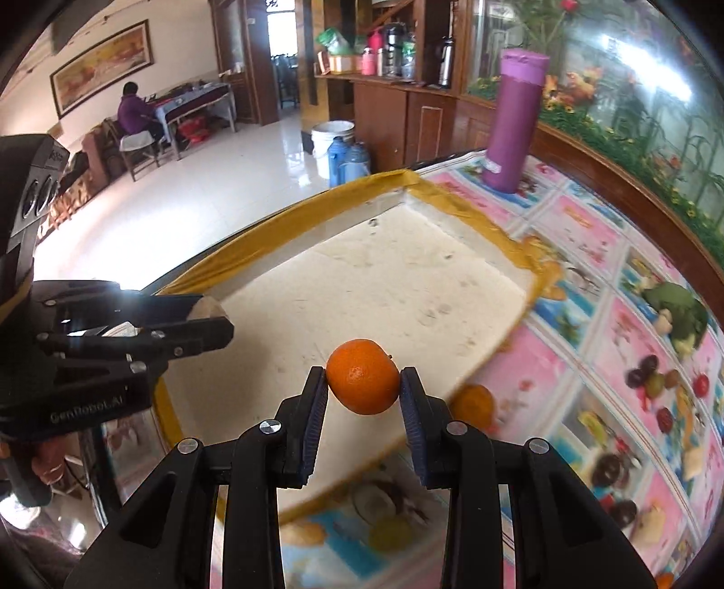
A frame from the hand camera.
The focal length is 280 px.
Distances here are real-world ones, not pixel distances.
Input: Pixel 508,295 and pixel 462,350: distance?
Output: 0.076 metres
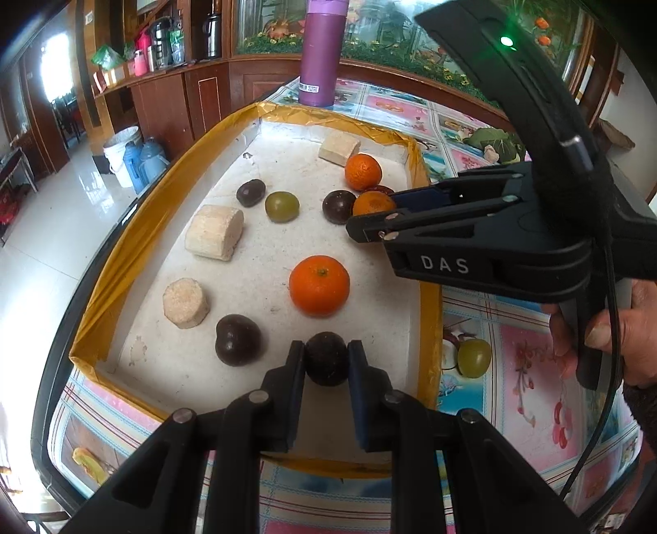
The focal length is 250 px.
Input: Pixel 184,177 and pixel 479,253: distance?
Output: 0.196 metres
